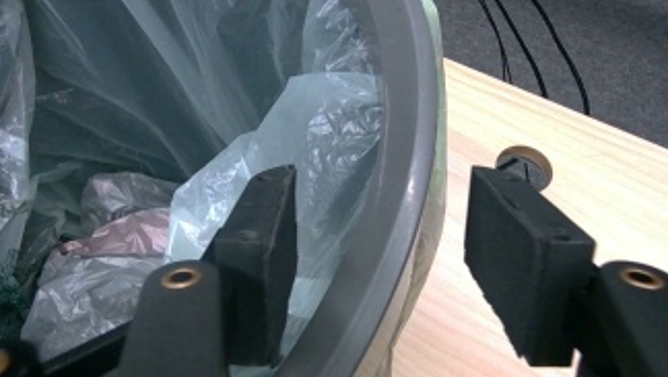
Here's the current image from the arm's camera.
Query: Which would the camera see as farther away: the point at (122, 112) or the point at (510, 116)?
(A) the point at (510, 116) (B) the point at (122, 112)
Result: (A) the point at (510, 116)
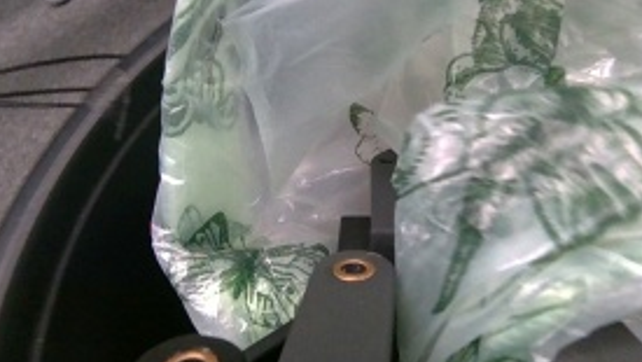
Query: Which would the camera see as farther away: the point at (120, 96) or the point at (428, 281)?
(A) the point at (120, 96) (B) the point at (428, 281)
Result: (A) the point at (120, 96)
